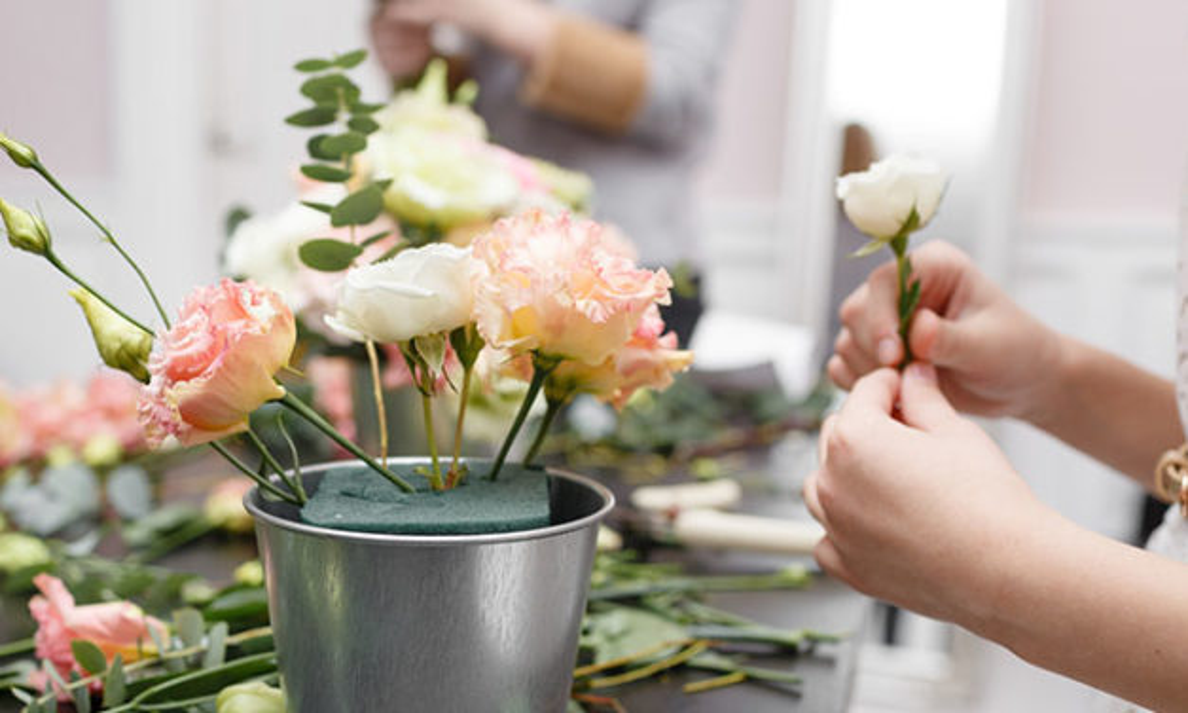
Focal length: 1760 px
how far away is the green floral foam from the camera in this shot
Roughly is fine. Say it as you would aloud.
Answer:
Six hundred ninety-two millimetres.
Checking: how far is the pink carnation at <559, 289> from my camera right now? Roughly is fine. Say it as you would aloud.
Answer:
Six hundred sixty-eight millimetres.
How far off is the point at <912, 190> from whoever took this picture? Roughly is fine. Say it as you would aloud.
Answer:
Seven hundred sixty-nine millimetres.
Does the point at <847, 492> appear deeper in the image than the point at <180, 353>?
Answer:
Yes.
How far away does the point at <1139, 408> sit from the point where this was shot? Roughly is fine. Say it as you would aloud.
Answer:
One thousand eight millimetres.
need distance the green floral foam at <429, 507> to the point at <1139, 408>
Roughly is fine. Say it as you would aloud.
Answer:
Four hundred ninety-three millimetres.
